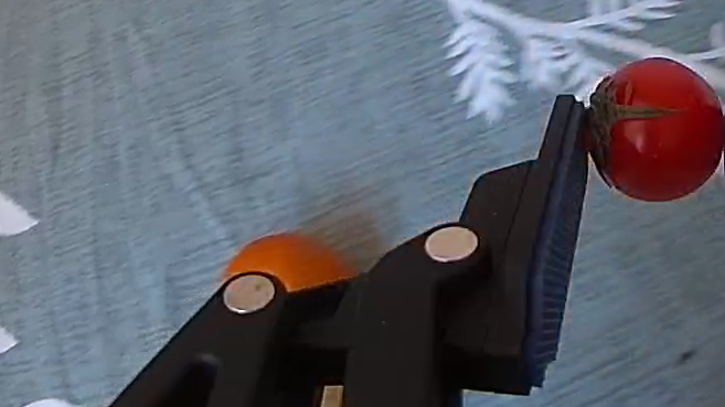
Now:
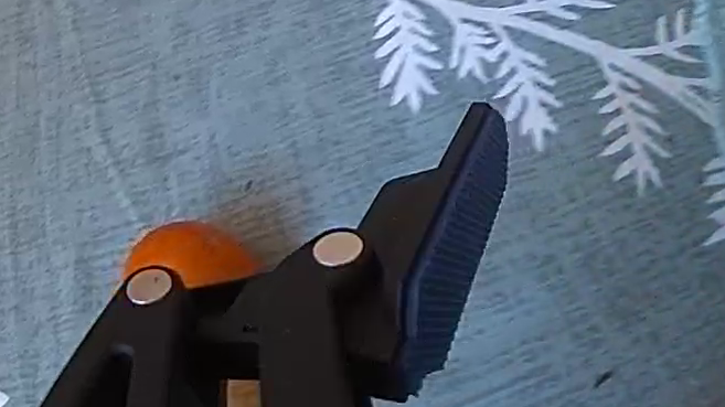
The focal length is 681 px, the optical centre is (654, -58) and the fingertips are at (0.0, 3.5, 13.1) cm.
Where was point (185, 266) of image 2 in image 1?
[286, 272]
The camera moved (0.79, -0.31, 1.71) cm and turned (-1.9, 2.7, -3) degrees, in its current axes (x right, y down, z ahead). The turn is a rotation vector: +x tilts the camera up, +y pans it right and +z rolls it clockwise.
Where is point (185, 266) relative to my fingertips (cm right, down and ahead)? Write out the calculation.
Same point in image 1: (286, 272)
Lens distortion: too large to triangulate
Depth ≈ 12.0 cm
Right of the camera ≈ -11.2 cm
Down from the camera ≈ 7.7 cm
Offset = (right, down, depth) - fingertips = (-11.2, 7.7, 12.0) - (0.0, 3.5, 13.1) = (-11.2, 4.2, -1.1) cm
Is that point where the fingertips would close? no
